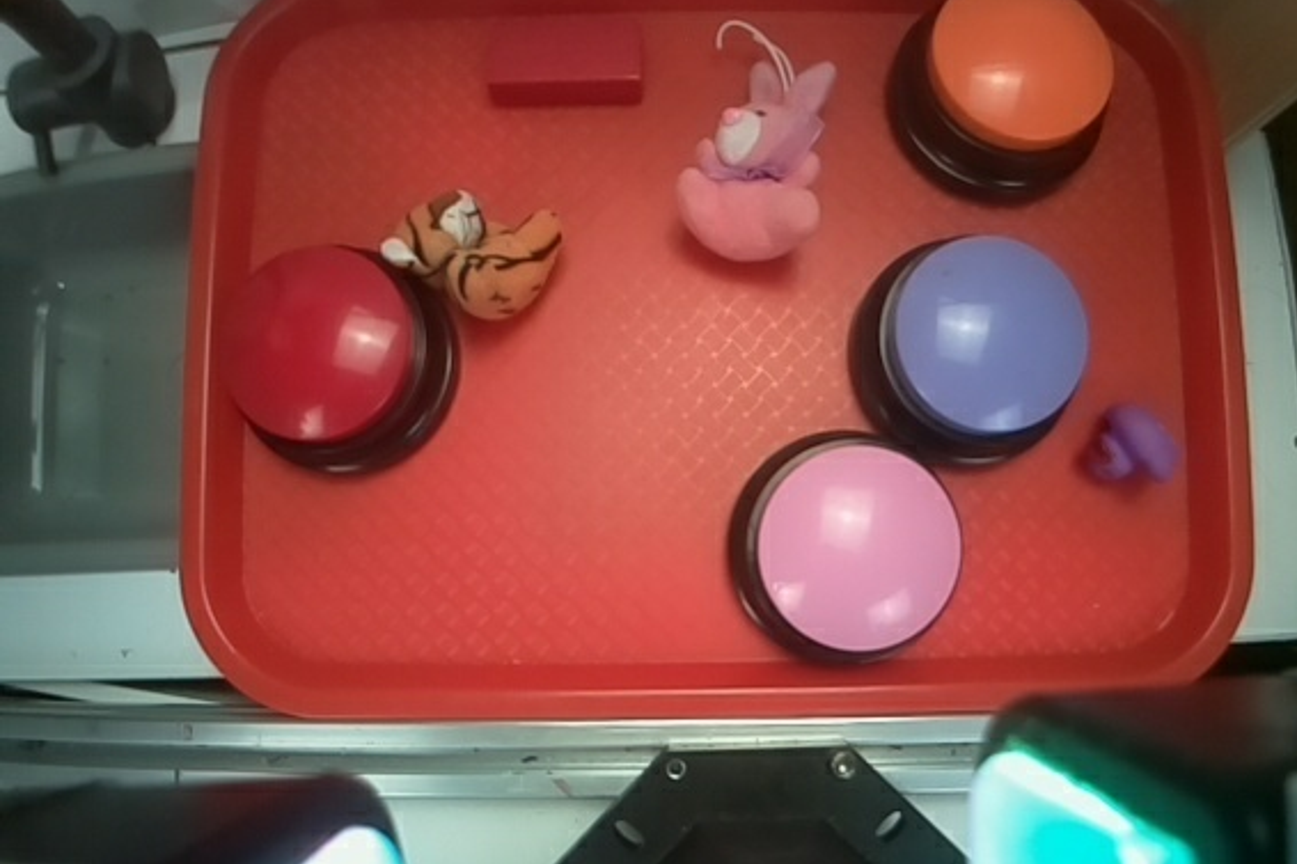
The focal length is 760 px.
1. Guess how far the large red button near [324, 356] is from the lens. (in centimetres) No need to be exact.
26 centimetres.
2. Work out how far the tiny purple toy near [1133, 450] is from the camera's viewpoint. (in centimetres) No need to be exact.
28 centimetres.
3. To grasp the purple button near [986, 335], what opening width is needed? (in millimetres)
75 millimetres.
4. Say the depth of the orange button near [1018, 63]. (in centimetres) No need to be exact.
27 centimetres.
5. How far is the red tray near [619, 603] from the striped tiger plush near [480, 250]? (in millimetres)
142 millimetres.
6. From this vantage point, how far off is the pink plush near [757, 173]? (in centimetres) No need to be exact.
28 centimetres.
